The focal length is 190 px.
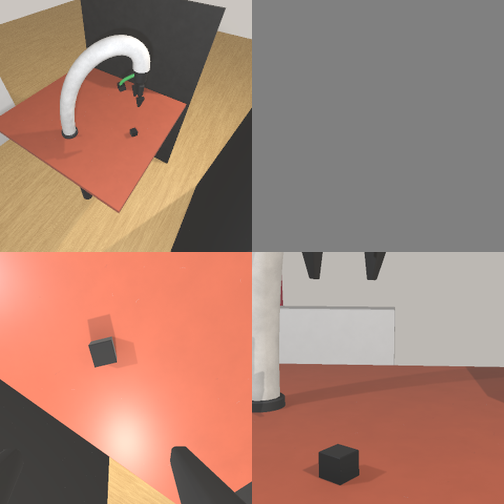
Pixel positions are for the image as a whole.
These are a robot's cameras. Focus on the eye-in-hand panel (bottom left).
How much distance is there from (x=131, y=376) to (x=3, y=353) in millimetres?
219

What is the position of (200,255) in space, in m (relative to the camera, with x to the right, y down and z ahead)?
(0.104, -0.171, 0.276)

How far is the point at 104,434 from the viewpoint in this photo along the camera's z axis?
1.229 ft

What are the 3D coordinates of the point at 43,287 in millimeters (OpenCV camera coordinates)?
(-124, -134, 277)

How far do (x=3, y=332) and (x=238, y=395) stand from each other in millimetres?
416

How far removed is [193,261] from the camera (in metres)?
0.28

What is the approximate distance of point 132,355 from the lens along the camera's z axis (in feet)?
1.05

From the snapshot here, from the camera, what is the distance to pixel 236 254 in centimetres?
27.8

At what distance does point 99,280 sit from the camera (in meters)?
0.28

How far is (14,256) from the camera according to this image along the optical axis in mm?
262

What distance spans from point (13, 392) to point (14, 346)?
24.37 inches

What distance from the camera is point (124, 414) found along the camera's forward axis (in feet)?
1.18

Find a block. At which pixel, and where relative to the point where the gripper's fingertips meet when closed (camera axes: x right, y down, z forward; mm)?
(103, 351), offset (-19, -77, 188)

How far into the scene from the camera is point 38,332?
0.30 meters

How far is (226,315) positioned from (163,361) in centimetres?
11.7
